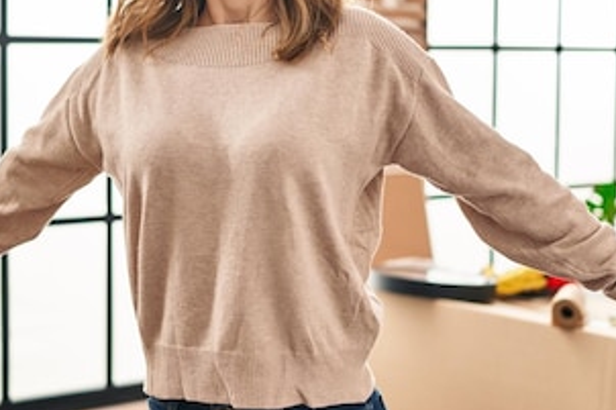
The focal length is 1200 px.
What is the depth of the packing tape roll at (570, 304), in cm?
223.8
